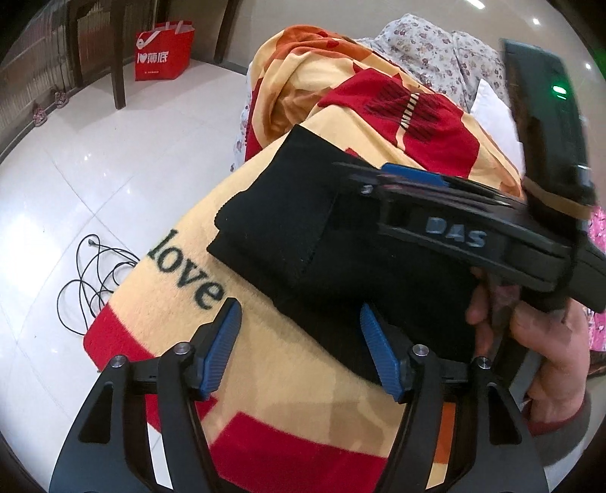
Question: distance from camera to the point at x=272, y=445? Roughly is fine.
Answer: It's roughly 4 inches from the lens.

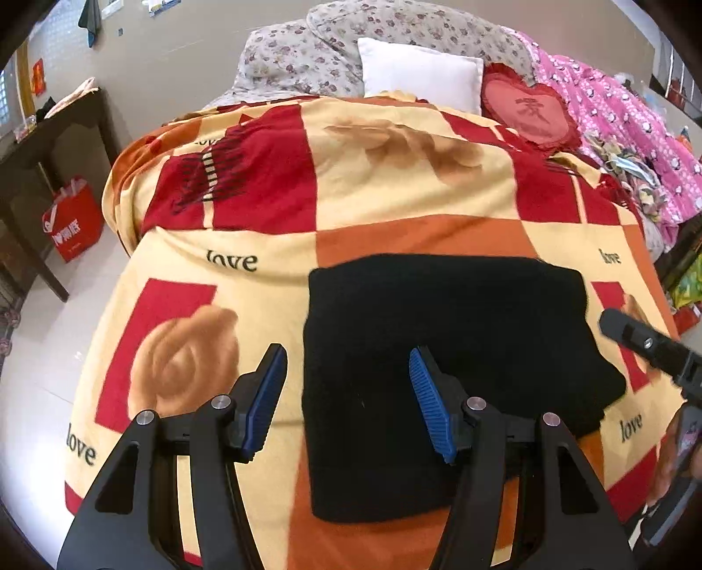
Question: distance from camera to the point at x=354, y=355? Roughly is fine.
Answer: It's roughly 6 inches from the lens.

